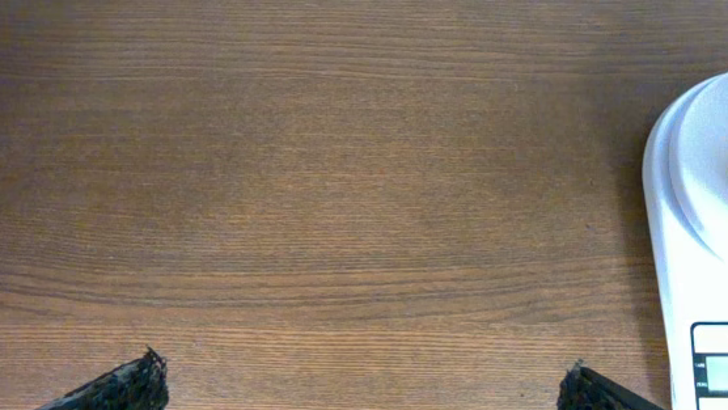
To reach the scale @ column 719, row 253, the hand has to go right.
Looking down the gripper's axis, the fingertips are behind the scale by 5.6 inches.
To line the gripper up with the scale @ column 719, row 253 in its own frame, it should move 7.9 inches right and 1.7 inches down.
